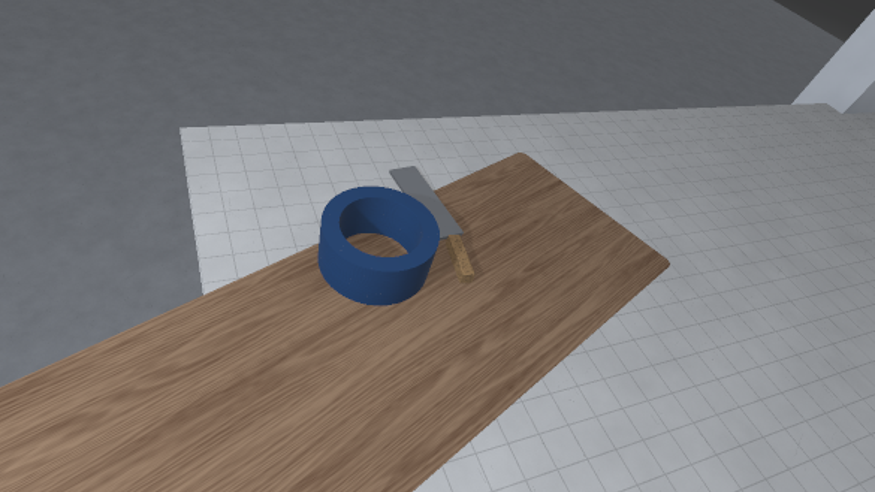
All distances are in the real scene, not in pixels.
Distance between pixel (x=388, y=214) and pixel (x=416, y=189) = 0.087 meters
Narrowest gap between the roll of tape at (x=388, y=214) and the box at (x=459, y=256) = 0.026 meters
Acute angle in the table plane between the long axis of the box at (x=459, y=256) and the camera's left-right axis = 75°
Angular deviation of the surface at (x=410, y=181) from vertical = 89°
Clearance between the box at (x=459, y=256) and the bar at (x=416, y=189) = 0.006 meters
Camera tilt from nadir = 46°
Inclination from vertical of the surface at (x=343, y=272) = 0°
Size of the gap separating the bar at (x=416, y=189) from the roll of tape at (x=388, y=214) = 0.021 meters
